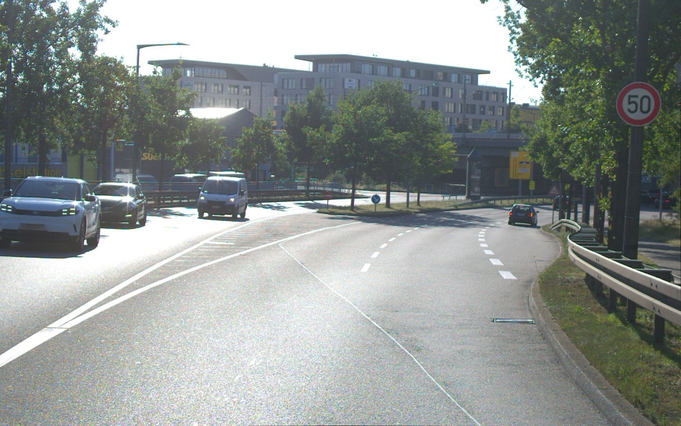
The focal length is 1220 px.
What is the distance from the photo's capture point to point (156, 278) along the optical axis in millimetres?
20131

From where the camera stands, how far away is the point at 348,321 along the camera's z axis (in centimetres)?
1468

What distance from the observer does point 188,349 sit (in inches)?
454

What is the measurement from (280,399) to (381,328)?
5073 mm

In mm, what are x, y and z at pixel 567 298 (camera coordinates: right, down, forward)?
(3314, 1285, 17584)

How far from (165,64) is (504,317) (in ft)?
184

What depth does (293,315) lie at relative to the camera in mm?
15148

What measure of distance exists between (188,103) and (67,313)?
191ft

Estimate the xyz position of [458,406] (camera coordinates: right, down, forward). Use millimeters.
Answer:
(894, 1457, 9014)

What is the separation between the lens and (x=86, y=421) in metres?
7.88

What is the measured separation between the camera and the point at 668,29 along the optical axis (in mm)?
17704

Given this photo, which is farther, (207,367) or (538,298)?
(538,298)

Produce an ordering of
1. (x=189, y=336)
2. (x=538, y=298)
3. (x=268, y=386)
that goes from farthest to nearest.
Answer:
(x=538, y=298)
(x=189, y=336)
(x=268, y=386)

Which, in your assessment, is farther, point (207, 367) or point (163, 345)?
point (163, 345)

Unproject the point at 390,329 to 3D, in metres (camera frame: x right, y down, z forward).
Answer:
(0.61, 1.39, 14.07)

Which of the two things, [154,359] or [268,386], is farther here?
[154,359]

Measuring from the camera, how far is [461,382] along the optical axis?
10.2 meters

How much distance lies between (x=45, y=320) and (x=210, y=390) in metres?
4.62

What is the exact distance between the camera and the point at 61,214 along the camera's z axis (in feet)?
87.9

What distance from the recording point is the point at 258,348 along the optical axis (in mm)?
11905

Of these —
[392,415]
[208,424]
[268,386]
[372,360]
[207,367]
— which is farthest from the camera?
[372,360]

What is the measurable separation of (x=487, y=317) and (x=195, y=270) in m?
7.80

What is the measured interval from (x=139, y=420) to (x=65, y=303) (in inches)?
317
